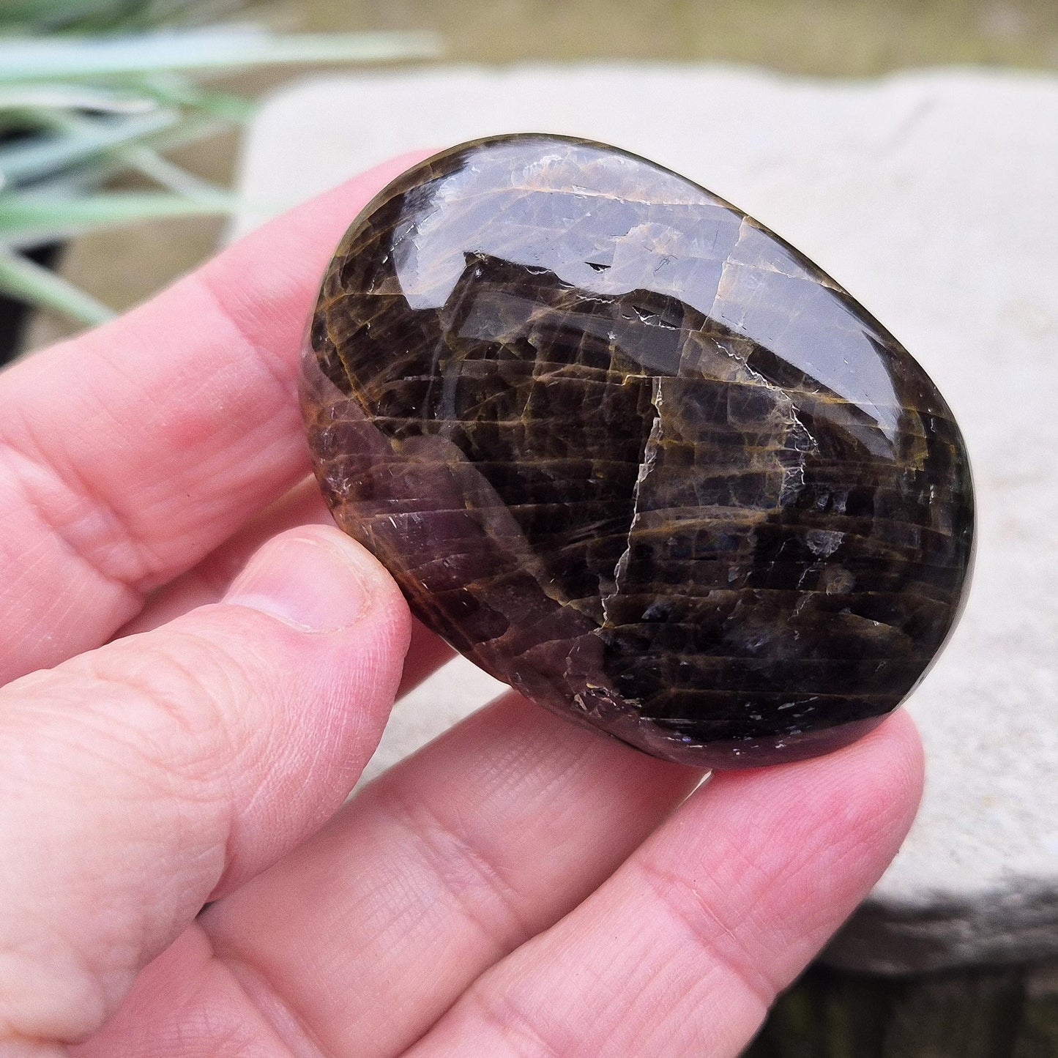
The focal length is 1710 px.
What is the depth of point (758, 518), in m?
0.138
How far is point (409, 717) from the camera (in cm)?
18.5
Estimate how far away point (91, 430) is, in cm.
16.3
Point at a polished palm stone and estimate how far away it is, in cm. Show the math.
Pixel: (636, 453)
Edges: (351, 231), (922, 675)
Size in pixels = sqrt((922 - 351)^2 + (675 - 231)^2) = 723 px
Real size ≈ 6.0 cm
Distance = focal length * real size / size in pixels = 1710 * 6.0 / 723 = 14.2 cm
